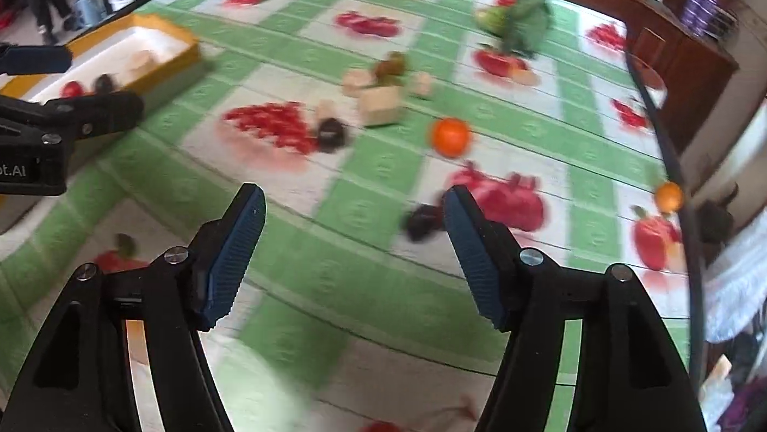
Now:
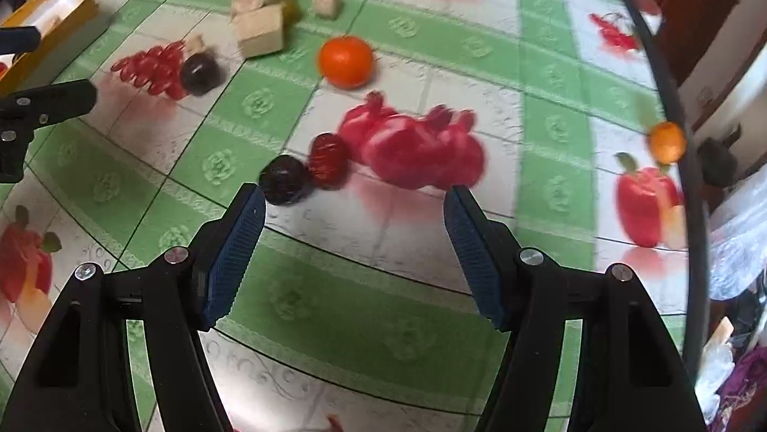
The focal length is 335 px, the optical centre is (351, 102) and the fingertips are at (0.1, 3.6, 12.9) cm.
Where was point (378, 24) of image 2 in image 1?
[463, 106]
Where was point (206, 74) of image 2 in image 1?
[337, 137]
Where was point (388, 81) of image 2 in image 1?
[476, 153]
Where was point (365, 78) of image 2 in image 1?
[463, 150]
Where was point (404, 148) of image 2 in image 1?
[494, 202]
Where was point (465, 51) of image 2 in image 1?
[526, 132]
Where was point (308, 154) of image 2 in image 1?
[435, 205]
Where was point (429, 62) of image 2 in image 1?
[502, 139]
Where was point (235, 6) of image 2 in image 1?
[350, 80]
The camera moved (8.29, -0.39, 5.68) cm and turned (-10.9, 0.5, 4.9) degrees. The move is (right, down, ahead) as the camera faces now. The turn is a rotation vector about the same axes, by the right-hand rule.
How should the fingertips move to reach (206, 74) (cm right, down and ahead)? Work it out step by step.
Match in image 1: (337, 137)
Lens distortion: too large to triangulate
Estimated depth: about 20.1 cm
Right of the camera: about -9.3 cm
Down from the camera: about -1.8 cm
Offset = (right, down, depth) - fingertips = (-9.3, -1.8, 20.1) - (0.1, 3.6, 12.9) = (-9.4, -5.4, 7.2) cm
Between the fingers? no
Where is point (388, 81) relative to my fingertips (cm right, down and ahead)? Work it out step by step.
Match in image 1: (476, 153)
Lens distortion: too large to triangulate
Estimated depth: about 21.8 cm
Right of the camera = (x - centre x) * depth / focal length = (388 - 351) * 21.8 / 335 = 2.4 cm
Down from the camera = (y - centre y) * depth / focal length = (81 - 102) * 21.8 / 335 = -1.4 cm
Offset = (right, down, depth) - fingertips = (2.4, -1.4, 21.8) - (0.1, 3.6, 12.9) = (2.3, -5.0, 8.9) cm
Between the fingers? no
